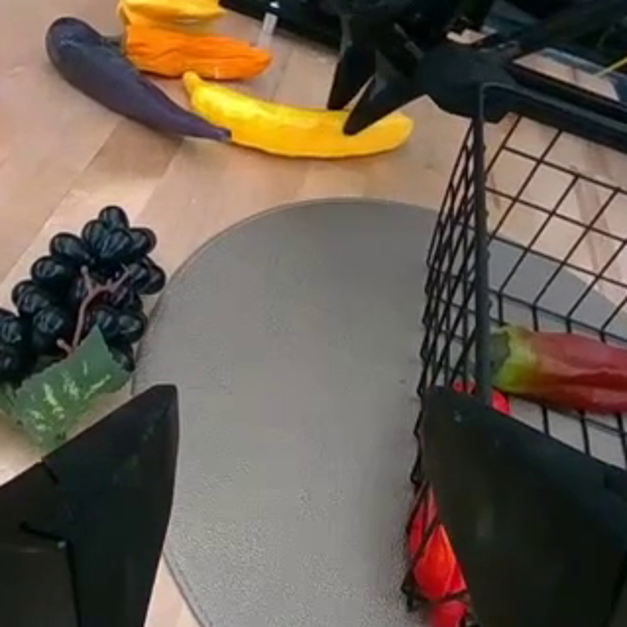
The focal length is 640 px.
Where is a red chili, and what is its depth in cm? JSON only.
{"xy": [559, 368], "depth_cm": 35.1}
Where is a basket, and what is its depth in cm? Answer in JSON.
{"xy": [569, 250], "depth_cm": 49.6}
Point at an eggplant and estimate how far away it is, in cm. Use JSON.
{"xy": [91, 63], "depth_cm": 45.3}
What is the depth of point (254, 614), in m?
0.259
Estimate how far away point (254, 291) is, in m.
0.381
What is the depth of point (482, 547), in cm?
8.3
